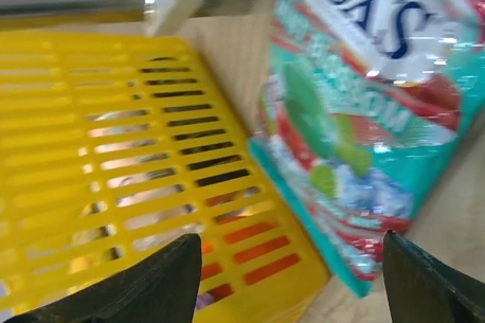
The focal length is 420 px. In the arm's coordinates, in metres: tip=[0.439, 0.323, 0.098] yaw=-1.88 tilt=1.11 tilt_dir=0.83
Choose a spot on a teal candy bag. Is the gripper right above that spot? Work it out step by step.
Teal candy bag: at (399, 30)
Going straight down, the gripper lands at: (413, 206)
Offset right in the picture ≈ -0.006 m
Offset up in the picture ≈ 0.069 m
Picture right, in the arm's axes = (cos(yaw), sin(yaw)) = (cos(-1.88), sin(-1.88)) = (-0.304, -0.953)
Picture up, in the arm's axes = (-sin(yaw), cos(yaw)) = (0.953, -0.304)
Move = offset right × picture right + offset up × picture up = -0.006 × (-0.304, -0.953) + 0.069 × (0.953, -0.304) = (0.068, -0.015) m
Goal = tip + move = (0.439, 0.323) + (0.068, -0.015) = (0.507, 0.308) m
Length of the move = √(0.068² + (-0.015)²) = 0.070 m
Lined up (within 0.02 m)? 0.070 ≥ 0.02, so no
